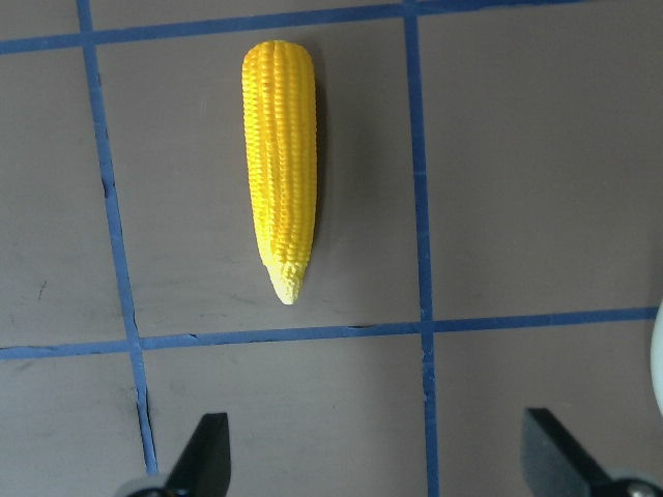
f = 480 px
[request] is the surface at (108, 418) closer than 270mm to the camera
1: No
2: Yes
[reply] 1
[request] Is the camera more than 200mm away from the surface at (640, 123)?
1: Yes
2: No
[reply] 1
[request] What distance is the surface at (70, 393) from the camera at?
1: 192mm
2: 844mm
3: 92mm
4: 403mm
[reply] 4
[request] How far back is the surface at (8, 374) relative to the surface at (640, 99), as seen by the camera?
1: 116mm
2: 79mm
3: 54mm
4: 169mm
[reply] 3
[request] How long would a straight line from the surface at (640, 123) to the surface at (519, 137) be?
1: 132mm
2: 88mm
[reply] 2
